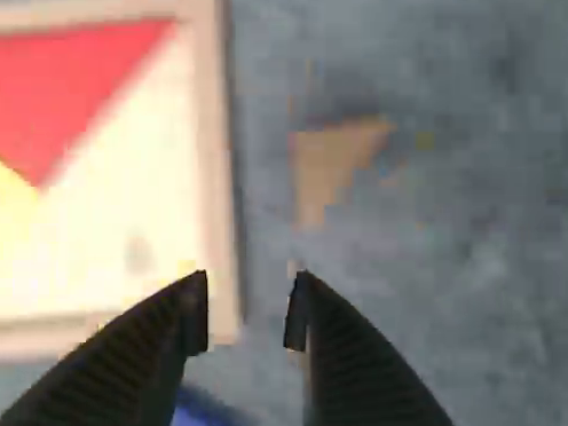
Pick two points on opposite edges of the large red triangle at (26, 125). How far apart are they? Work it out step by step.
Real size ≈ 5.0 cm
Edges: (18, 35), (32, 183)
Size in pixels = √((32 − 18)² + (183 − 35)²) = 149 px
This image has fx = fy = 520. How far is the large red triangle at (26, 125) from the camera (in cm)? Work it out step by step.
Distance = focal length × real size ÷ size in pixels = 520 × 5.0 ÷ 149 = 17.4 cm
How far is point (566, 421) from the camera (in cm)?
19.8
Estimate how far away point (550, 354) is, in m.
0.194
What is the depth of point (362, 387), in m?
0.090
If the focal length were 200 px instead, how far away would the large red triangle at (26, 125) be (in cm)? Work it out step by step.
Distance = focal length × real size ÷ size in pixels = 200 × 5.0 ÷ 149 = 6.7 cm
